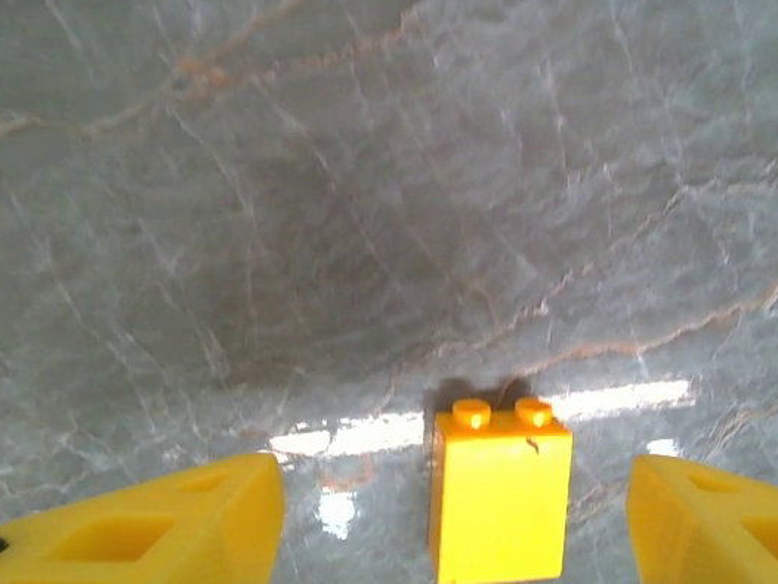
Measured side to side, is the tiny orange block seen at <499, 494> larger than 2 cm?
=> Yes.
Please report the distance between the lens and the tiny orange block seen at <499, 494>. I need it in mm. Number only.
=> 139
